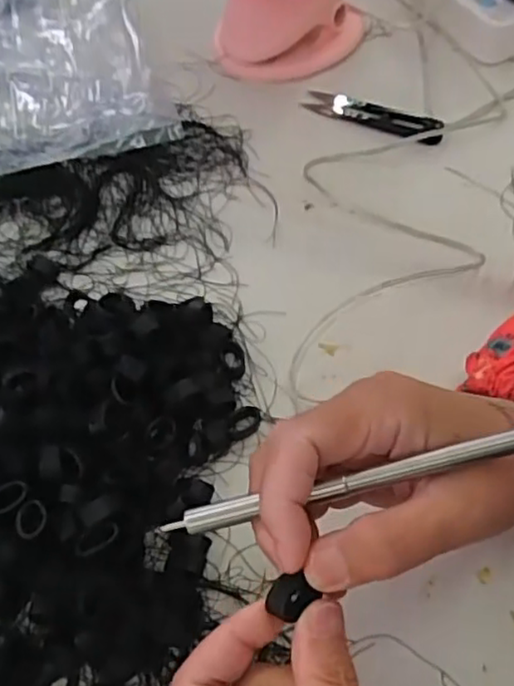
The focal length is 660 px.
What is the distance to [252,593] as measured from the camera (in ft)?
0.973

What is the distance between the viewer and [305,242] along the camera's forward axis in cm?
41.8

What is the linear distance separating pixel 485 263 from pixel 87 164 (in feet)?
0.842

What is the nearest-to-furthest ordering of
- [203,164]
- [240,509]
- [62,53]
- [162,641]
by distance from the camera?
[240,509] → [162,641] → [203,164] → [62,53]

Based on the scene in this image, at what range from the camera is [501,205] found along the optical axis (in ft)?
1.421

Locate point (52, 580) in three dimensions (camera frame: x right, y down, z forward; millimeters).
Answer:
(-91, 105, 277)

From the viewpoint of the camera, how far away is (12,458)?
306 mm

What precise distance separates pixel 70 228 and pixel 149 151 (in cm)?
7.2

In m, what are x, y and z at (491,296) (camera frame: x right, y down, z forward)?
(0.136, -0.024, 0.391)

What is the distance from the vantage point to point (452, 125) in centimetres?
47.1

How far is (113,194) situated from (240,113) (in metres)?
0.115

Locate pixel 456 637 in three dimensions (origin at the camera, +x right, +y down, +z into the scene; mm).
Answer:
(92, 135, 283)

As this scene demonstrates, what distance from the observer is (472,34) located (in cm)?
51.5

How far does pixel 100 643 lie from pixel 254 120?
0.361 meters

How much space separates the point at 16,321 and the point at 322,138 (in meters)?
0.241

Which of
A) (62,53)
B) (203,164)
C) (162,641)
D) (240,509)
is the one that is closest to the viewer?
(240,509)

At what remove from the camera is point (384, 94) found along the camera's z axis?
1.614 ft

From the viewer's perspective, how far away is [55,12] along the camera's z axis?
0.554 meters

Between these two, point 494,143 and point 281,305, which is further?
point 494,143

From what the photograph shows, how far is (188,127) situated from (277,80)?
81mm

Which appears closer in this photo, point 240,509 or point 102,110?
point 240,509

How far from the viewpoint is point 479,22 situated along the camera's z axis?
51.2 cm

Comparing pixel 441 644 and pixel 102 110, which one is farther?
pixel 102 110
